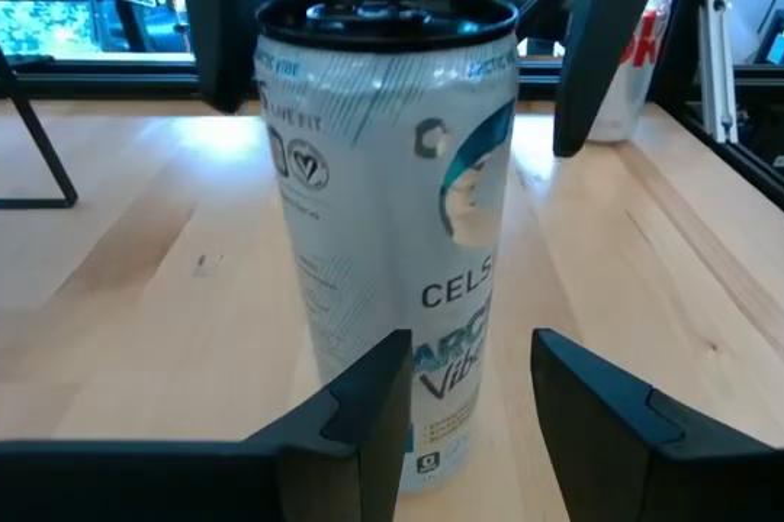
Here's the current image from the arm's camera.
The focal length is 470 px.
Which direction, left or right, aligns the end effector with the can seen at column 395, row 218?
left

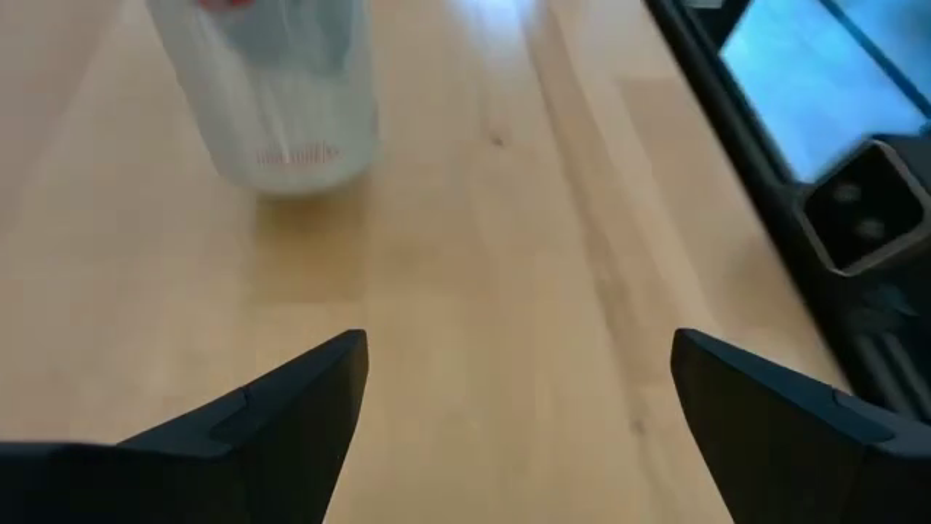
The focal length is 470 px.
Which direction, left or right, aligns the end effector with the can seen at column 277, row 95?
left

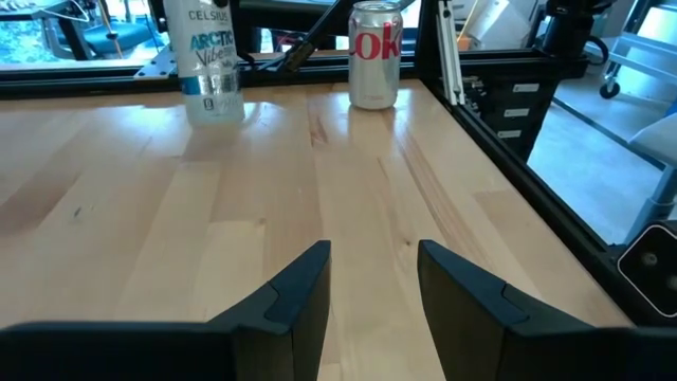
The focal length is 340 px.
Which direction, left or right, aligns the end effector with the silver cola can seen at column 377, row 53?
right

